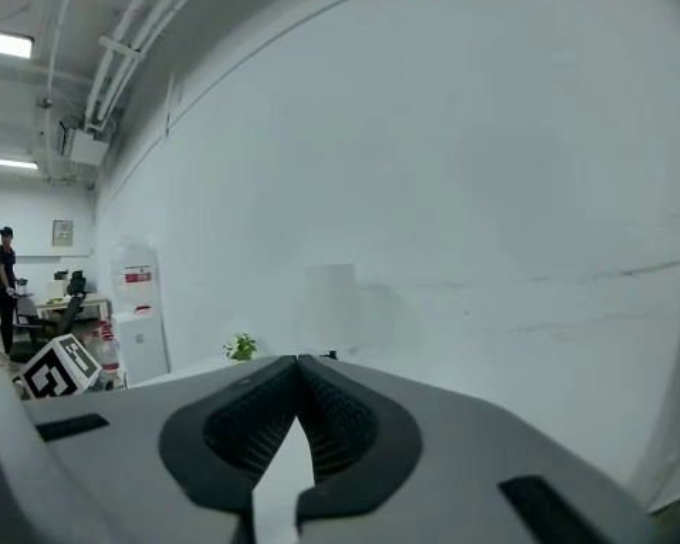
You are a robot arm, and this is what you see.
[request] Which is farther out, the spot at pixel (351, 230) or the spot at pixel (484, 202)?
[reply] The spot at pixel (351, 230).
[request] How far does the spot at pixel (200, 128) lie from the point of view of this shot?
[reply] 895 mm.
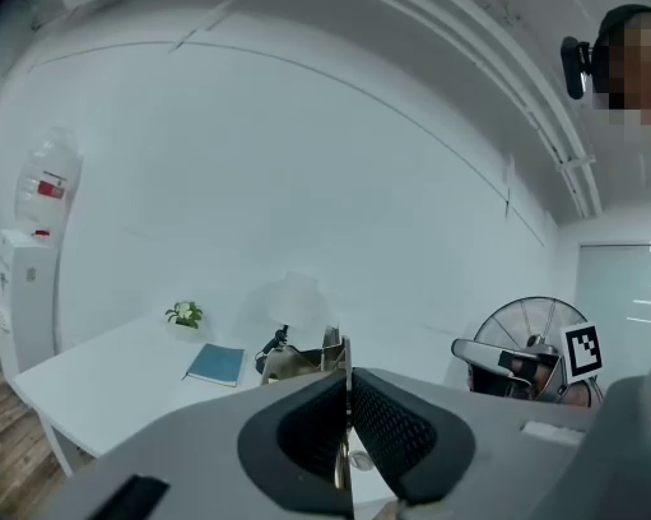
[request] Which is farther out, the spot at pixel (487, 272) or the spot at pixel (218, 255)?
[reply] The spot at pixel (487, 272).
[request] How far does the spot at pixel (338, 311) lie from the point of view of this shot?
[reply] 853 mm.
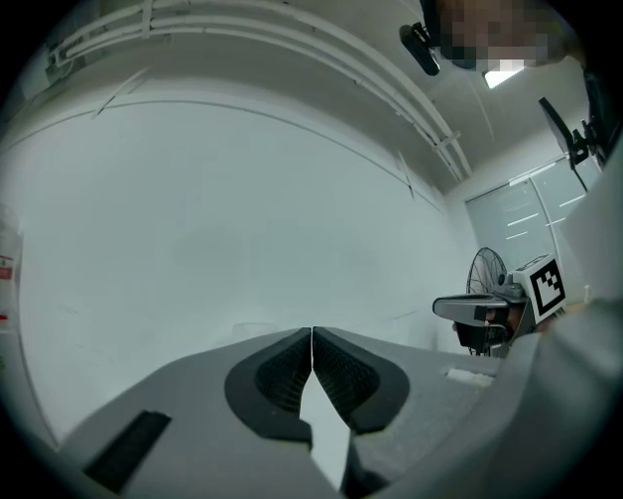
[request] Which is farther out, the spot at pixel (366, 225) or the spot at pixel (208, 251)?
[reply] The spot at pixel (366, 225).
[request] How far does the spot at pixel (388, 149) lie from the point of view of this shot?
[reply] 1456 mm.
